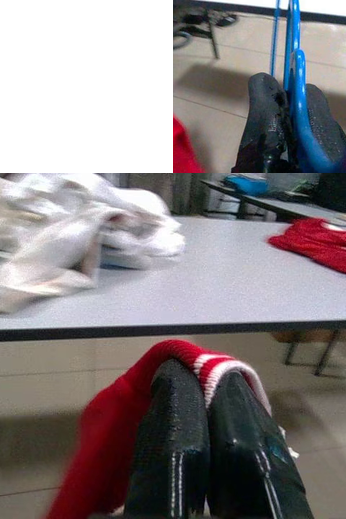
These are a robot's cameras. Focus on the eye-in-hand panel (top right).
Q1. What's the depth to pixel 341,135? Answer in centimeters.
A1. 6.8 centimeters

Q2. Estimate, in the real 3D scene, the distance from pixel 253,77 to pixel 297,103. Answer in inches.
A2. 1.2 inches

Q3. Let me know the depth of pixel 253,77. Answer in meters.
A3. 0.094 meters

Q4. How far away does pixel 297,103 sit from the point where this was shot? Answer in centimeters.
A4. 7.0 centimeters

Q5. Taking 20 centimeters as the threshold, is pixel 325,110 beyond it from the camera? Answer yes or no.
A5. No

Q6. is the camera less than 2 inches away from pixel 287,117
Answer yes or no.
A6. No

